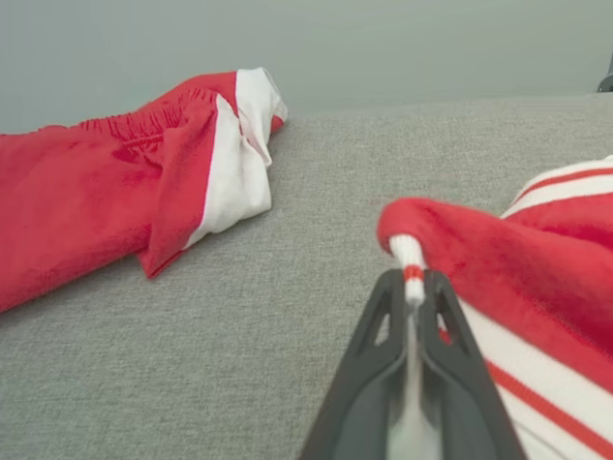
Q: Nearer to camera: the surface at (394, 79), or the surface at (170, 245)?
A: The surface at (170, 245) is nearer the lens.
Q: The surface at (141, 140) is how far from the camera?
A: Close to 0.254 m.
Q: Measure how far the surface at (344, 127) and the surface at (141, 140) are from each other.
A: Roughly 0.120 m in a straight line.
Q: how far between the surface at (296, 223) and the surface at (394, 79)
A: Looks like 0.429 m.
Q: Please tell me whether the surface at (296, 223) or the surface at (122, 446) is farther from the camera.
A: The surface at (296, 223) sits farther back.
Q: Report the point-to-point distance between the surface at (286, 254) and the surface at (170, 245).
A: Looks like 0.049 m.
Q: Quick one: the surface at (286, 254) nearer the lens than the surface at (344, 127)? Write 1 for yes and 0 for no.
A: 1
